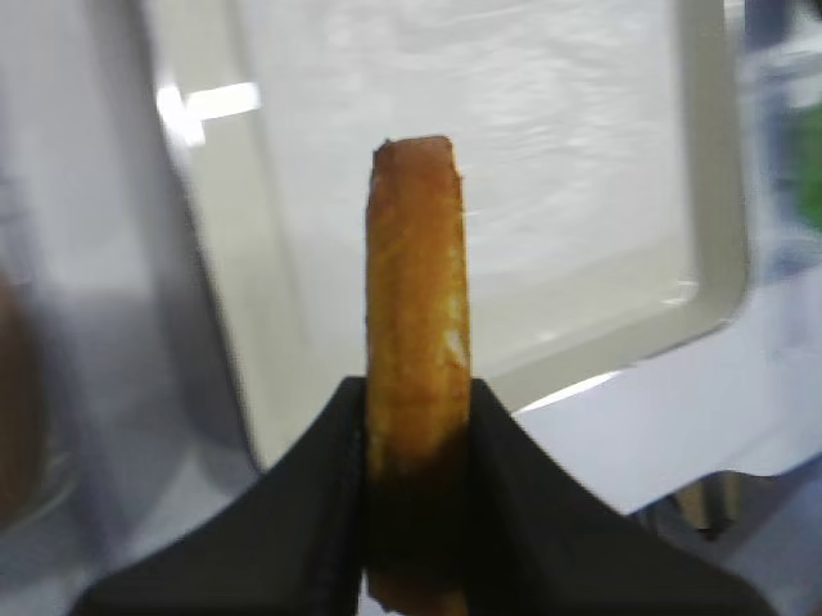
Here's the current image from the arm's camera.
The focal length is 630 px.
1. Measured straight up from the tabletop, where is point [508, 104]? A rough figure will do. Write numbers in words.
Zero centimetres.
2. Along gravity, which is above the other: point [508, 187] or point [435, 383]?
Point [435, 383].
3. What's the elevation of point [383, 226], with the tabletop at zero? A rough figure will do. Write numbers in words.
Seventeen centimetres.
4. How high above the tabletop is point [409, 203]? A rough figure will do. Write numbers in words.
Seventeen centimetres.
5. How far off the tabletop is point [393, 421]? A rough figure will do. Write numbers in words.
Eighteen centimetres.
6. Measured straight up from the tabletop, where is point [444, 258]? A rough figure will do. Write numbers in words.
Eighteen centimetres.
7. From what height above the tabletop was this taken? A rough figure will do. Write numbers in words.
Twenty-seven centimetres.
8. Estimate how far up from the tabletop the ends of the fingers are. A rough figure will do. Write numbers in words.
Sixteen centimetres.
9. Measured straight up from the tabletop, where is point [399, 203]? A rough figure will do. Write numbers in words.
Seventeen centimetres.
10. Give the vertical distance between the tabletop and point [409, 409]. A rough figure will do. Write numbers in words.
Eighteen centimetres.
